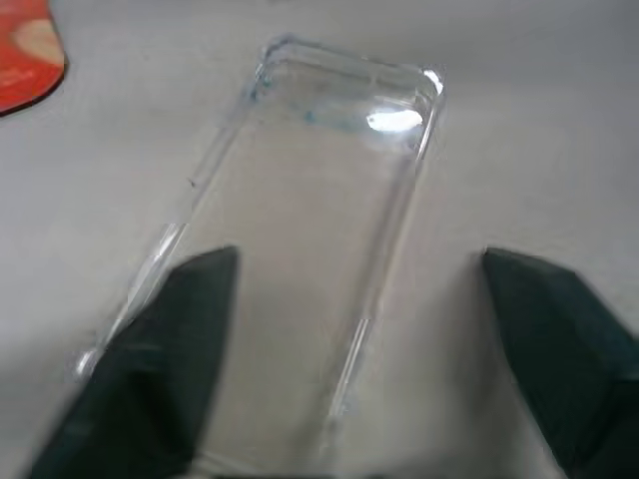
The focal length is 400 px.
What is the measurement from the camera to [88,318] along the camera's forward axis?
0.315 feet

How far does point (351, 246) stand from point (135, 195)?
0.06m

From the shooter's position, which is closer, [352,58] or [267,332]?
[267,332]

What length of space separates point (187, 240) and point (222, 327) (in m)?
0.03

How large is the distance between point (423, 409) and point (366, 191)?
6.0 centimetres

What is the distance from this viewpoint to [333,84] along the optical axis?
0.13 meters

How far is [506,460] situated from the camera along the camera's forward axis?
82 mm

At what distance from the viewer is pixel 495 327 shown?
0.10 metres

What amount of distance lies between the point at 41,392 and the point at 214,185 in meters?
0.07

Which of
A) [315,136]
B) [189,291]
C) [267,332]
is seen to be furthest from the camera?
[315,136]

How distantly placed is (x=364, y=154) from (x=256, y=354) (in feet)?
0.22

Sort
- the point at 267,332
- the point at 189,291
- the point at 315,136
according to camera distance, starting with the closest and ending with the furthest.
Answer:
the point at 189,291
the point at 267,332
the point at 315,136

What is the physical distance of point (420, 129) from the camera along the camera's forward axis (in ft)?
0.41

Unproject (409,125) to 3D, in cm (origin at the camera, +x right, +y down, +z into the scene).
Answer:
(2.8, -3.7, 12.4)

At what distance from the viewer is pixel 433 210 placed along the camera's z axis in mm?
112

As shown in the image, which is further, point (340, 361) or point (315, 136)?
point (315, 136)

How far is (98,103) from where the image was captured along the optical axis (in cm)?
12.7

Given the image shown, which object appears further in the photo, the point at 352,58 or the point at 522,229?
the point at 352,58

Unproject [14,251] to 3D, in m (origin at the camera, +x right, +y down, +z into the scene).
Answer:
(-0.081, 0.003, 0.103)

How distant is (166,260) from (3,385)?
0.04m

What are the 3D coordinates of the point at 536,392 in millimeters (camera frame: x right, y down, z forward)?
(43, 30, 77)

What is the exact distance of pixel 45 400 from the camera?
0.09 m

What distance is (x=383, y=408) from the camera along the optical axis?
89mm
